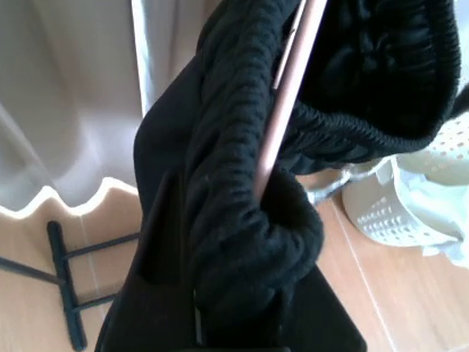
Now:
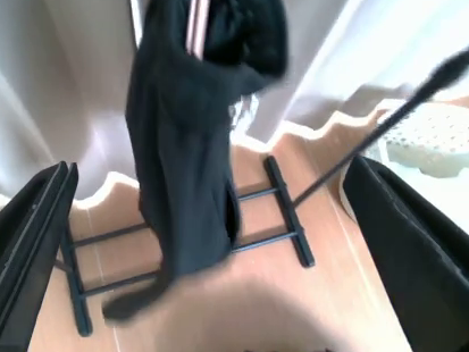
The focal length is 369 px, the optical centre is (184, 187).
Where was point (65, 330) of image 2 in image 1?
[58, 346]
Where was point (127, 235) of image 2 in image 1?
[124, 245]
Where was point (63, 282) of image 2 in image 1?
[55, 295]
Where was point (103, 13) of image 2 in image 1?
[100, 16]
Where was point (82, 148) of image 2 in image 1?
[72, 152]
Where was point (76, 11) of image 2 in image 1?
[70, 15]
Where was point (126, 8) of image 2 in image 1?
[126, 12]
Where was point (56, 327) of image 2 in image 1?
[48, 342]
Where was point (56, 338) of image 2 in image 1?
out of view
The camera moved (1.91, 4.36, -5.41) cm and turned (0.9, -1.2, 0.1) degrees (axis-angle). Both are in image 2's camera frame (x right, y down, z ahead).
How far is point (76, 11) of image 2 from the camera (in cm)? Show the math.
Same point in image 1: (70, 15)
Lens distortion: small
Corrected for the turn = (70, 15) rotated by (-0.9, 1.2, -0.1) degrees = (79, 23)
Parallax in y = 23 - 11 = 12 px
Pixels from centre = 23 - 187 = -164 px
Depth = (focal length * move down - pixels from centre * move ahead) / parallax = (369 * 4.36 - (-164) * (-5.41)) / 12 = (1608.84 - 887.24) / 12 = 721.6 / 12 = 60.1 cm
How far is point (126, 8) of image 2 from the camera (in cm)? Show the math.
Same point in image 1: (126, 12)
Lens distortion: small
Corrected for the turn = (126, 12) rotated by (-0.9, 1.2, -0.1) degrees = (134, 20)
Parallax in y = 20 - 8 = 12 px
Pixels from centre = 20 - 187 = -167 px
Depth = (focal length * move down - pixels from centre * move ahead) / parallax = (369 * 4.36 - (-167) * (-5.41)) / 12 = (1608.84 - 903.47) / 12 = 705.37 / 12 = 58.8 cm
